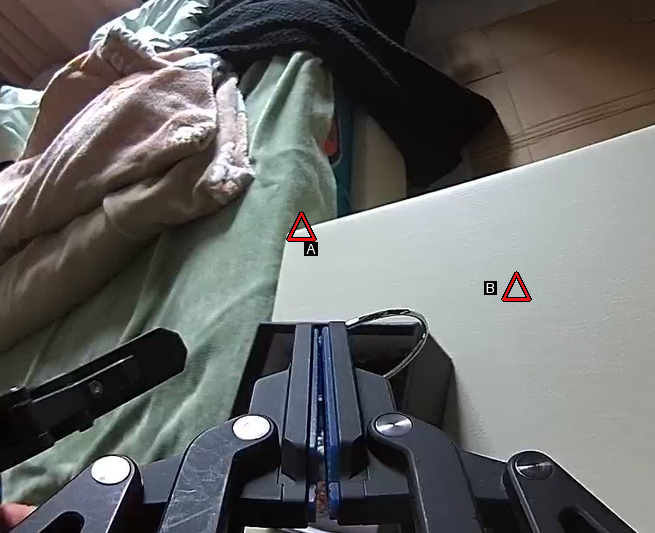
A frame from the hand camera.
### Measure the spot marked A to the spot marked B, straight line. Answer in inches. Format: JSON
{"estimate_in": 9.6}

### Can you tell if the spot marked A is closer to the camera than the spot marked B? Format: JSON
{"estimate": false}

